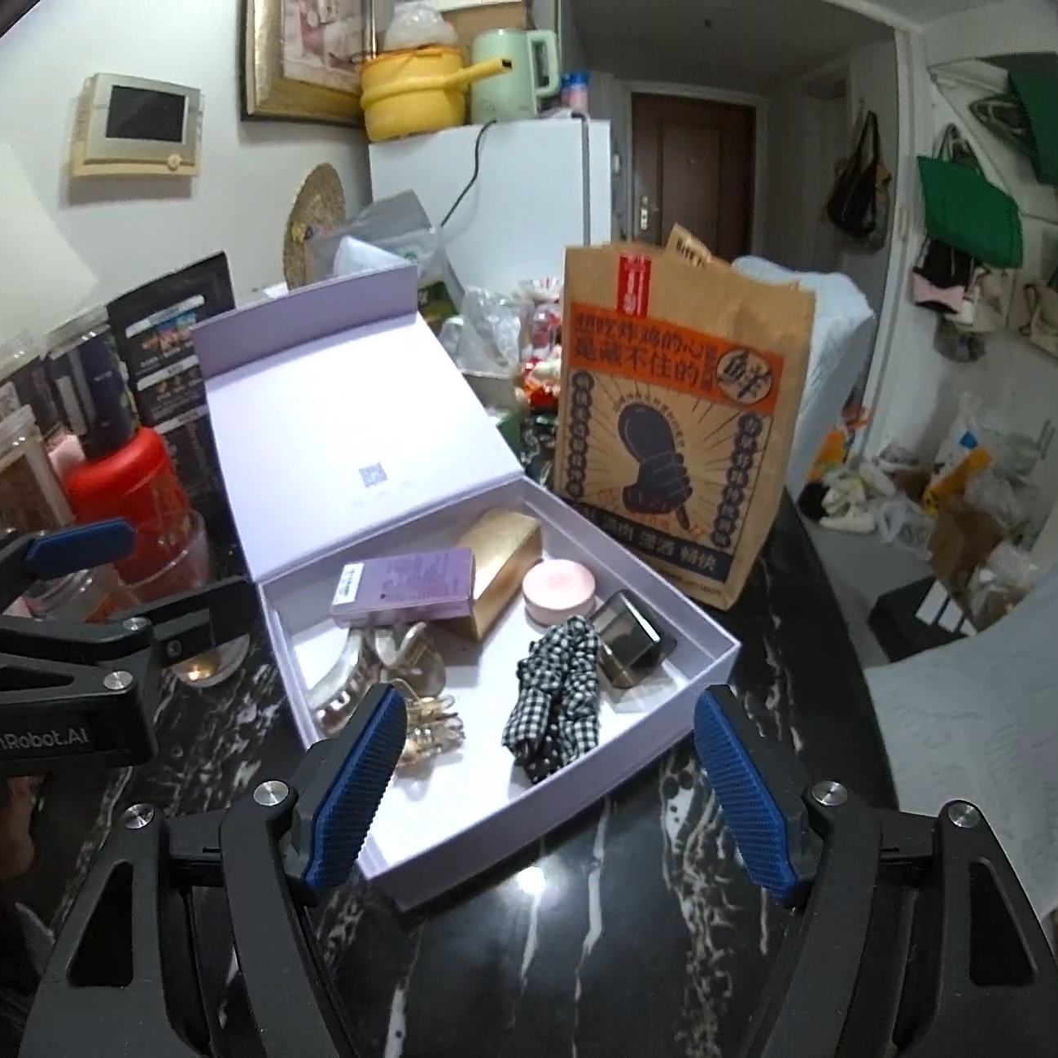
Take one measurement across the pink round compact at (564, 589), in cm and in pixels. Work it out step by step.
Real size: about 4.8 cm
Opposite edges: (525, 597), (595, 583)
Size in pixels = sqrt((595 - 525)^2 + (597 - 583)^2) = 71 px
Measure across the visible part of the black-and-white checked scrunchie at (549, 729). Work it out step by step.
Real size: about 4.2 cm
Opposite edges: (518, 700), (597, 699)
Size in pixels = sqrt((597 - 518)^2 + (700 - 699)^2) = 79 px
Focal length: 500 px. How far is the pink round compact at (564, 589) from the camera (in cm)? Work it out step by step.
Depth = focal length * real size / size in pixels = 500 * 4.8 / 71 = 33.8 cm
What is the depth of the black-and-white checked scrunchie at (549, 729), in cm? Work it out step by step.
Depth = focal length * real size / size in pixels = 500 * 4.2 / 79 = 26.6 cm
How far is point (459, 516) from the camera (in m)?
0.375
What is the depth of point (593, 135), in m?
0.721
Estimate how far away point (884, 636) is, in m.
1.161
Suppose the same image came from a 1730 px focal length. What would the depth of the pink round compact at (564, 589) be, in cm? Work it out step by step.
Depth = focal length * real size / size in pixels = 1730 * 4.8 / 71 = 117.0 cm
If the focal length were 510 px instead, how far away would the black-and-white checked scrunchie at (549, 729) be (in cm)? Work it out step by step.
Depth = focal length * real size / size in pixels = 510 * 4.2 / 79 = 27.1 cm
